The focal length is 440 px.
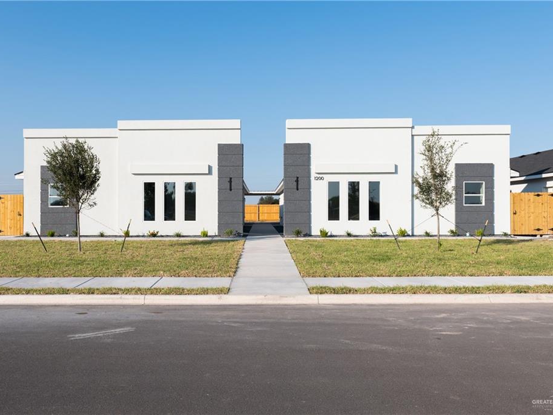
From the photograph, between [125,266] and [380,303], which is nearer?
[380,303]

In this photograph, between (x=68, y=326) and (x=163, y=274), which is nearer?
(x=68, y=326)

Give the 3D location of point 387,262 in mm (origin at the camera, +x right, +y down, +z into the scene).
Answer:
(3447, 1715, 13745)

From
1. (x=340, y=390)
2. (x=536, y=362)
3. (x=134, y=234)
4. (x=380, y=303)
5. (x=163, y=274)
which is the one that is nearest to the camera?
(x=340, y=390)

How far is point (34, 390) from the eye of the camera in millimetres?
4682

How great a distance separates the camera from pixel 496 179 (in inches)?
934

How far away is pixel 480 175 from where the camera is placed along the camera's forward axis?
23649 mm

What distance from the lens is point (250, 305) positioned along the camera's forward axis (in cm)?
908

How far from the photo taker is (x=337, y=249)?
1728cm

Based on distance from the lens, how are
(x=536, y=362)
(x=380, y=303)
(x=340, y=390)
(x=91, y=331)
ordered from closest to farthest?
(x=340, y=390) < (x=536, y=362) < (x=91, y=331) < (x=380, y=303)

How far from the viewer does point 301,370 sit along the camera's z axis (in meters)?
5.25

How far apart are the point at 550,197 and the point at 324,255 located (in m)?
16.3

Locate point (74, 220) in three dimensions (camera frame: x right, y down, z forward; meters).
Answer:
(-11.03, 0.72, 24.09)

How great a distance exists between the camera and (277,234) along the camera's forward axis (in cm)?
2512

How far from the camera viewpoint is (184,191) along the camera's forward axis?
23653 millimetres

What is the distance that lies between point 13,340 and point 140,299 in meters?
2.94

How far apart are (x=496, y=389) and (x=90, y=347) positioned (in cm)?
514

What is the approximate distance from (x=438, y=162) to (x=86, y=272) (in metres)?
13.0

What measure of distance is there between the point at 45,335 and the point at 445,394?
5.69m

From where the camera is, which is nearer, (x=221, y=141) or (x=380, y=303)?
(x=380, y=303)

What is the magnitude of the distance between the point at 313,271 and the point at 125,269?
17.3ft

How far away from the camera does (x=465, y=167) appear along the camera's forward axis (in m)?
23.6

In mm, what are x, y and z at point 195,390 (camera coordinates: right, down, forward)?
(-855, 1939, 4663)
